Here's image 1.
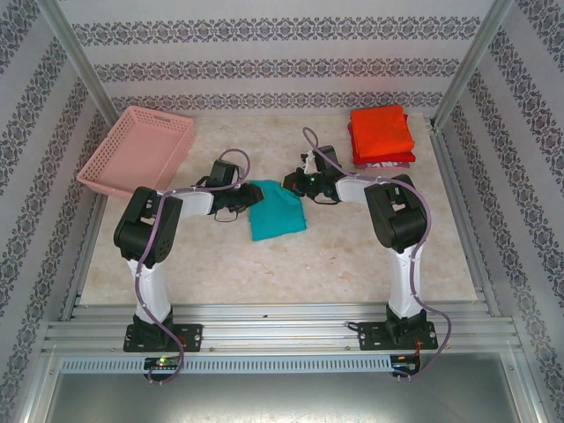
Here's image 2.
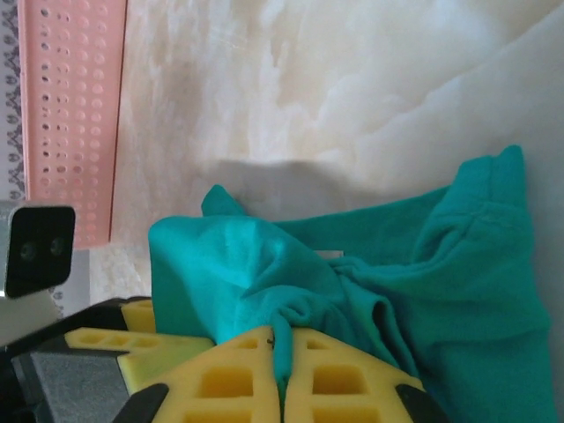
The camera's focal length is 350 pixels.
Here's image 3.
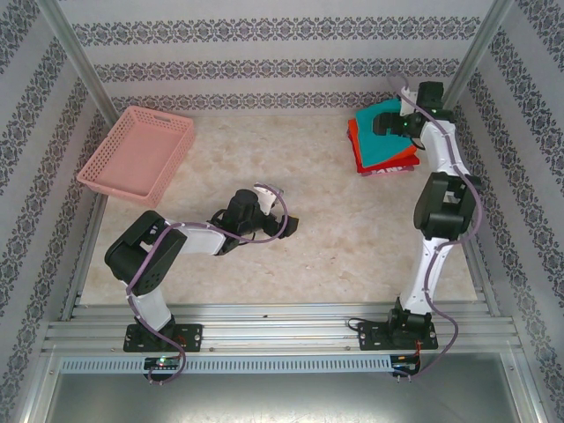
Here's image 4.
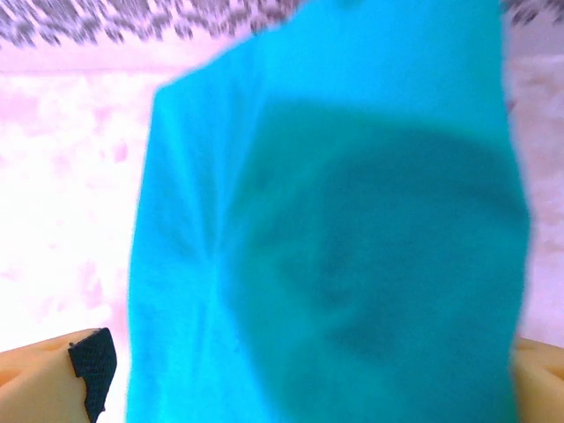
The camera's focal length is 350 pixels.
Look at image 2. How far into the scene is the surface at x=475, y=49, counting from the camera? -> 0.087 metres
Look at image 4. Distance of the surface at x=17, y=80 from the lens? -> 0.332 metres
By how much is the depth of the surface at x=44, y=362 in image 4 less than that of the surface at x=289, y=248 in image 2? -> 0.041 metres
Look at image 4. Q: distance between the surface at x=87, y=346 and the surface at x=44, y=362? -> 0.012 metres
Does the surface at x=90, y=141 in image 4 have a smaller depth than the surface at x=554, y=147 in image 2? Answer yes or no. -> no
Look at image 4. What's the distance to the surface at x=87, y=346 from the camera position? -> 0.083 metres
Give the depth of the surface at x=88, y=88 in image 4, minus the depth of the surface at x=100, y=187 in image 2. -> -0.083 metres
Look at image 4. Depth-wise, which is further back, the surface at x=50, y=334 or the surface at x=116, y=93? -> the surface at x=116, y=93
